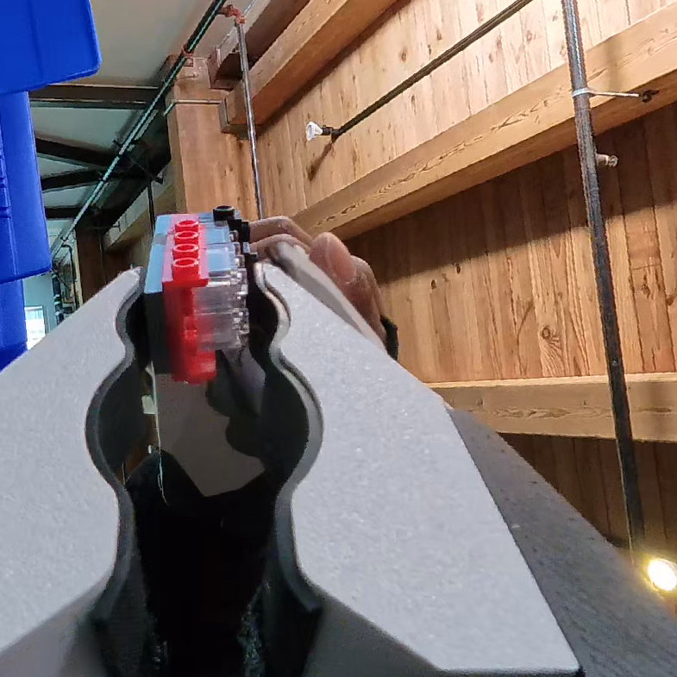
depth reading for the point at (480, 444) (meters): 0.09
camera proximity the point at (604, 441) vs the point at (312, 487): point at (312, 487)
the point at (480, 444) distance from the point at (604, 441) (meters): 3.37
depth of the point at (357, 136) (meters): 4.58
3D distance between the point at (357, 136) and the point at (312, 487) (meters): 4.68
